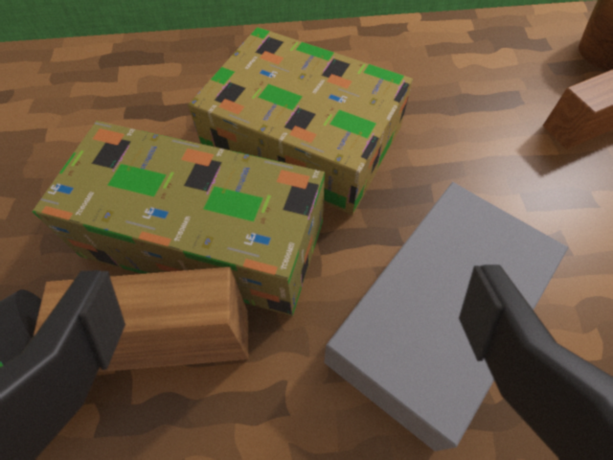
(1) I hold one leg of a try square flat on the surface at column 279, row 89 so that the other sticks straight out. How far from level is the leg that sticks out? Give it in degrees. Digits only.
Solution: 90
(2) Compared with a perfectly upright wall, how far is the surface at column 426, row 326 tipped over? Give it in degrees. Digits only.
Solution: 90
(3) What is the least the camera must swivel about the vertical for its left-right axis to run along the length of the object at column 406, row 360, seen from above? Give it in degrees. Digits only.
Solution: 51
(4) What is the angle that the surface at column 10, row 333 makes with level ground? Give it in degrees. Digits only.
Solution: 7
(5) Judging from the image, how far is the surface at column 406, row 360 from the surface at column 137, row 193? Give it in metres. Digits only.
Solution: 0.166
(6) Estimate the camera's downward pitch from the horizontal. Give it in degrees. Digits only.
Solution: 60
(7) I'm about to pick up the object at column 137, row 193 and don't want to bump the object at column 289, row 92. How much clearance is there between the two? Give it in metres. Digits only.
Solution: 0.014
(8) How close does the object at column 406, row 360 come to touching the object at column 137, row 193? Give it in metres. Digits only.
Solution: 0.031
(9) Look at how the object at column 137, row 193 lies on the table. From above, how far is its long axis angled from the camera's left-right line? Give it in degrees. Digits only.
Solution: 16
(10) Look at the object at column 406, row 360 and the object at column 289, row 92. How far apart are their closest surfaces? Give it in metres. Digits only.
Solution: 0.044
